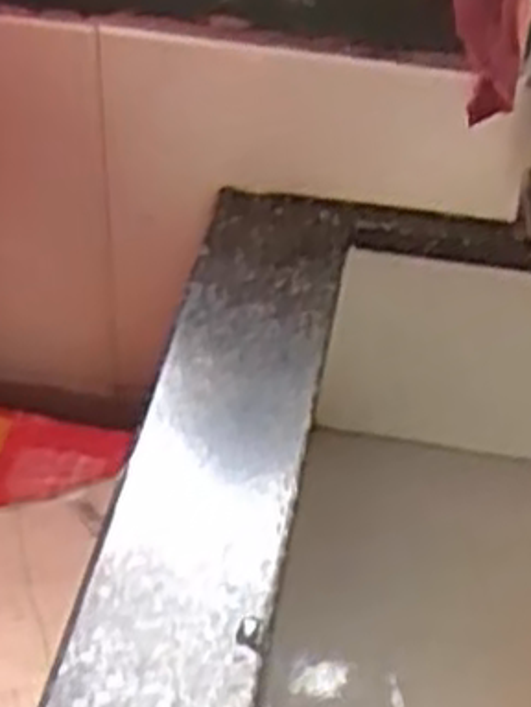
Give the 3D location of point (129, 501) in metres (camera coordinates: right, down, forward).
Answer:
(-0.056, 0.061, 0.549)

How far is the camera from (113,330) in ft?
2.619

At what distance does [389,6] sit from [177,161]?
0.492 feet

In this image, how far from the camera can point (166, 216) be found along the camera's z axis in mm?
737

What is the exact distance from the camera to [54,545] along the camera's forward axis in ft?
2.349

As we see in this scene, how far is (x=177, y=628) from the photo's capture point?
49.9 cm

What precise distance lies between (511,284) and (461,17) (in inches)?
6.76

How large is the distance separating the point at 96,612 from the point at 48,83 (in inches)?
12.57

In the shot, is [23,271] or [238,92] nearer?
[238,92]

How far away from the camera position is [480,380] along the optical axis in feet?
2.502

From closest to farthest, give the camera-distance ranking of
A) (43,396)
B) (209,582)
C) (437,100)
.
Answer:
(209,582) < (437,100) < (43,396)

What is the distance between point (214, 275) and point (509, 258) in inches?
6.30

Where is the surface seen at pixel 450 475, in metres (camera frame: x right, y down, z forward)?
(0.112, 0.074, 0.783)

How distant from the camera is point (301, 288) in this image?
0.652m

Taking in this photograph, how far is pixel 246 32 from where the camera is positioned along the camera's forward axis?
671 mm

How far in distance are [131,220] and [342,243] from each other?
0.128 m

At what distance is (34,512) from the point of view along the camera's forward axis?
741 millimetres

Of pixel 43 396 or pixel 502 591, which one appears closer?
pixel 502 591

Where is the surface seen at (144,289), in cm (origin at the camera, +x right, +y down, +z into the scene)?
(-7.1, -3.8, 77.0)

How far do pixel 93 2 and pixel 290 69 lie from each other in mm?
110

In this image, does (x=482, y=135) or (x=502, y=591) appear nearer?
(x=482, y=135)

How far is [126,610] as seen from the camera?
50.4 cm

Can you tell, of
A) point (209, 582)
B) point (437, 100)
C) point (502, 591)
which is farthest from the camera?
point (502, 591)
